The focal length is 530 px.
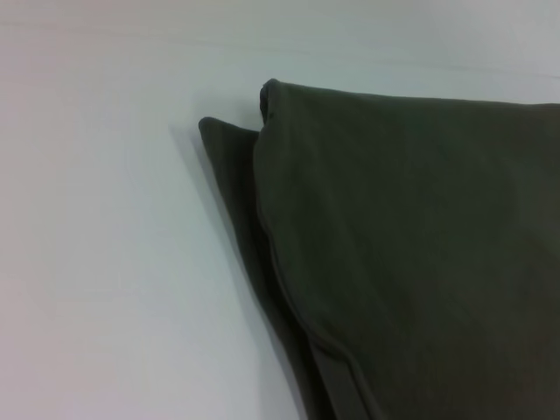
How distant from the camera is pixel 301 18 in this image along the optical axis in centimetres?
40.7

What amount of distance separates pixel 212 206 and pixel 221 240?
21 millimetres

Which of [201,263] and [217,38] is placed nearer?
[201,263]

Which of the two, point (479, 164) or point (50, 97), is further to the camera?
point (479, 164)

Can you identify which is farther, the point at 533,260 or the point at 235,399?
the point at 533,260

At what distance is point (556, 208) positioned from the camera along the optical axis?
0.329 m

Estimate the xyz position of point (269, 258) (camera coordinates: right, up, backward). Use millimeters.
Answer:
(-2, -21, -247)

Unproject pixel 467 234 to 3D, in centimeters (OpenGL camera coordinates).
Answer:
(10.4, -1.2, -28.8)

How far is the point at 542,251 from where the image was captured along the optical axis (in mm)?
298

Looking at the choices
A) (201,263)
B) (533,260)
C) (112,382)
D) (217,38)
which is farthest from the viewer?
(217,38)

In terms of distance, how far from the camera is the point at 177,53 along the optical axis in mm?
329

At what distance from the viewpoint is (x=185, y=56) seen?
13.00 inches

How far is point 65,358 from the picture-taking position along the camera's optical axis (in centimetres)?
19.1

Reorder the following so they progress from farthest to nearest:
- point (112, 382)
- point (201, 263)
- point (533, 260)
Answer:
point (533, 260), point (201, 263), point (112, 382)

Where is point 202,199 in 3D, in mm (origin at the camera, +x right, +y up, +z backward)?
(-35, 7, -259)

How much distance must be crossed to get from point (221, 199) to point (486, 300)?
13.8 cm

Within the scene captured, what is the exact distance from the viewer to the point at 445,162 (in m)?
0.323

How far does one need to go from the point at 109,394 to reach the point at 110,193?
0.093 metres

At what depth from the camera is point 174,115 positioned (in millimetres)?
291

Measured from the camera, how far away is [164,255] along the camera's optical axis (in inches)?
9.10

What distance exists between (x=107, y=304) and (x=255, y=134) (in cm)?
13.1

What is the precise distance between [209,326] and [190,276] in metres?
0.025
